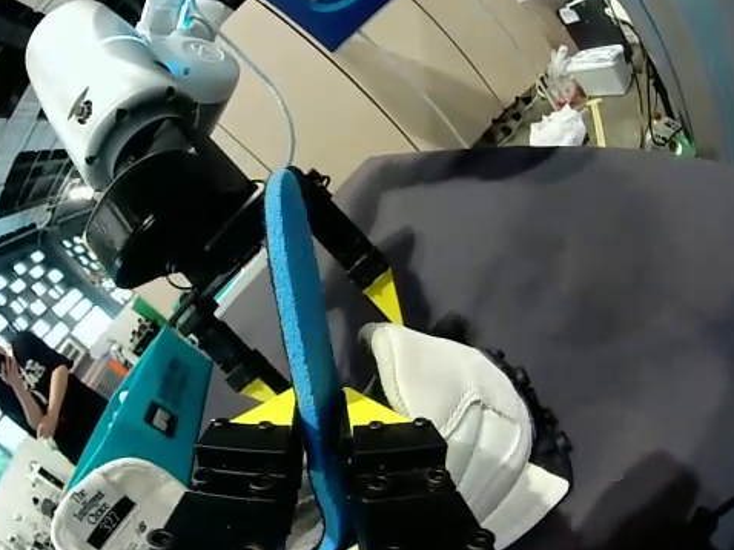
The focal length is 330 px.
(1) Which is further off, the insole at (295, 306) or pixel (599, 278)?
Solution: pixel (599, 278)
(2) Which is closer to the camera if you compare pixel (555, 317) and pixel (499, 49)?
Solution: Looks like pixel (555, 317).
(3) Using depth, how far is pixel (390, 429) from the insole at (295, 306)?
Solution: Somewhere around 4.8 cm.
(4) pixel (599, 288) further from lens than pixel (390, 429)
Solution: Yes
